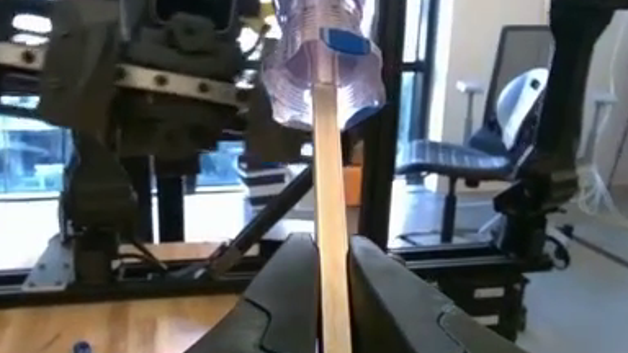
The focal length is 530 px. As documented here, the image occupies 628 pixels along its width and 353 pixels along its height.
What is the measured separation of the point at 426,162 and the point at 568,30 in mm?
1468

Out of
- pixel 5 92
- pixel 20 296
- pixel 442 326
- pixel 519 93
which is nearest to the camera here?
pixel 442 326

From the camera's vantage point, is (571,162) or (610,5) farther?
(571,162)

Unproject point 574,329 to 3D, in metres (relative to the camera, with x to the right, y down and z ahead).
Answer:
(0.965, 0.570, 2.068)

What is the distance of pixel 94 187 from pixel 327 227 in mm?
552

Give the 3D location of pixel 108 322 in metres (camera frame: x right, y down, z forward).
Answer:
(-0.239, 0.170, 0.595)

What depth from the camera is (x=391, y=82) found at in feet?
2.267

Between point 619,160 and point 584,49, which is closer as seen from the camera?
point 584,49

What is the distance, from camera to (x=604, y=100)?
338.3 cm

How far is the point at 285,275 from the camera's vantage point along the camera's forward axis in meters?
0.083

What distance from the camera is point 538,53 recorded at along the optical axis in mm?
2567

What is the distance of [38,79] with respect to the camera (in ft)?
0.778

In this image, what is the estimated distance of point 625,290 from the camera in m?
2.428

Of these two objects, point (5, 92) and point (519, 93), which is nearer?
point (5, 92)

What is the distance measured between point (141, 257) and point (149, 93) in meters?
0.500

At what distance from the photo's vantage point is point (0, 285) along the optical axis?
2.083 ft

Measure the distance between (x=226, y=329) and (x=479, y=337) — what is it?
0.101 feet

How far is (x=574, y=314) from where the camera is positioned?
218.4 cm

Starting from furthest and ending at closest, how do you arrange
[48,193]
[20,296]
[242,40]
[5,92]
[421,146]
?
[48,193]
[421,146]
[20,296]
[242,40]
[5,92]

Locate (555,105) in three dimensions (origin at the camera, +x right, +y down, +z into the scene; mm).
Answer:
(307, -92, 707)

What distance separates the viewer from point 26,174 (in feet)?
9.942

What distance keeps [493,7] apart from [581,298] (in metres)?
1.792
